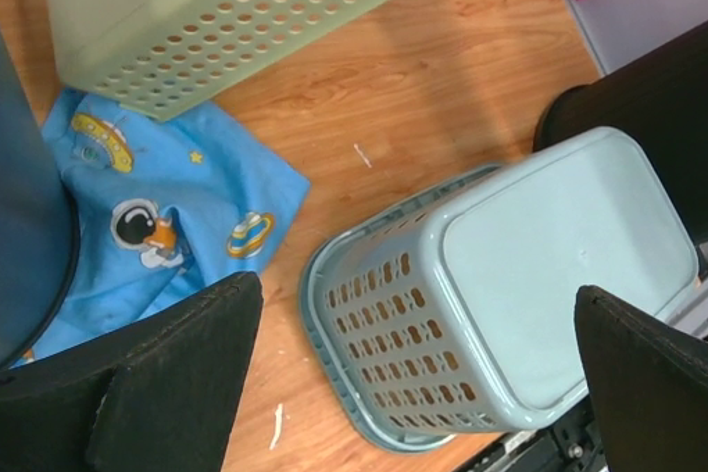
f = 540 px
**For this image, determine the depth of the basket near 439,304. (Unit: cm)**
32.3 cm

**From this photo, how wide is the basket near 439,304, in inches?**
12.1 in

